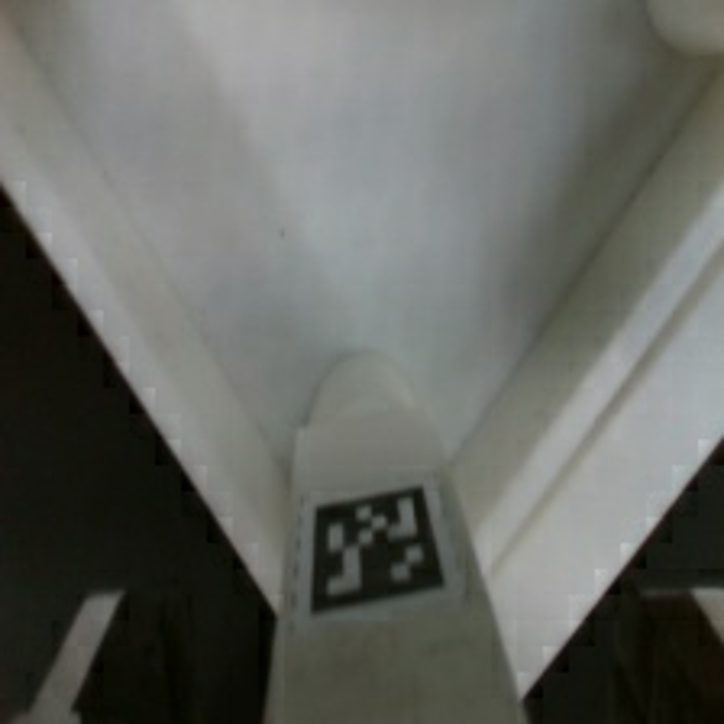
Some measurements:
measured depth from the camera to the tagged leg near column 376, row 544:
3.2 inches
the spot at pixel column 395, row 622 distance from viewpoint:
2.8 inches
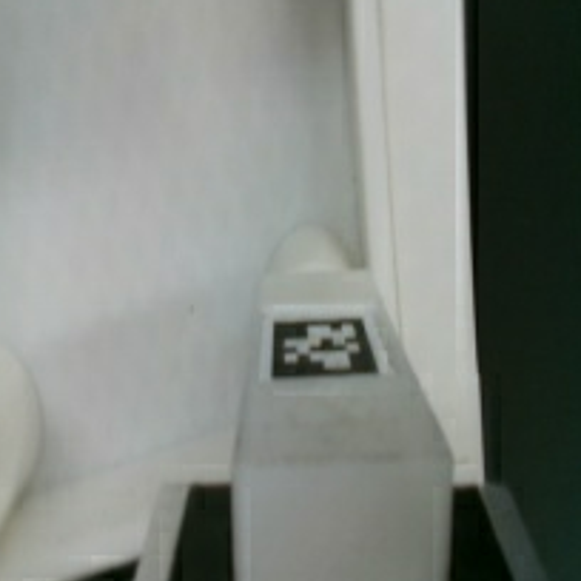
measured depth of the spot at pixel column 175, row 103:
5.7 inches
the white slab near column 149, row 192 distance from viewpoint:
5.9 inches
